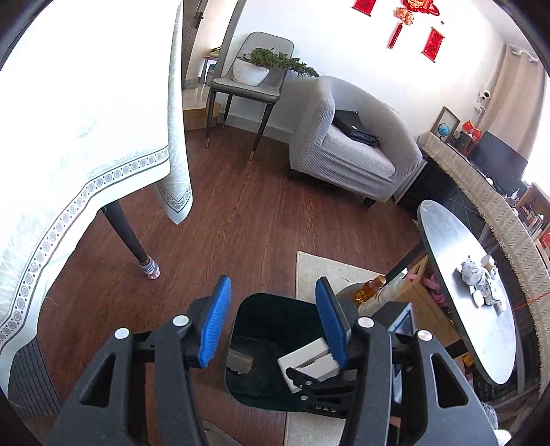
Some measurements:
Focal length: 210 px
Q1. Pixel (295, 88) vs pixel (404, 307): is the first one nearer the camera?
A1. nope

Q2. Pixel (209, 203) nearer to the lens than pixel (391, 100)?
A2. yep

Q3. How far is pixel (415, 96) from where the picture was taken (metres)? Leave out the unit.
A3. 1.17

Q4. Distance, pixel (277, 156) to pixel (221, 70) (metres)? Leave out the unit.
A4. 0.84

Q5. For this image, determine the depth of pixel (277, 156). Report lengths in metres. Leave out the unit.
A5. 1.42

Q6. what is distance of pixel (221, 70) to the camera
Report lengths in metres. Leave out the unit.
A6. 1.25

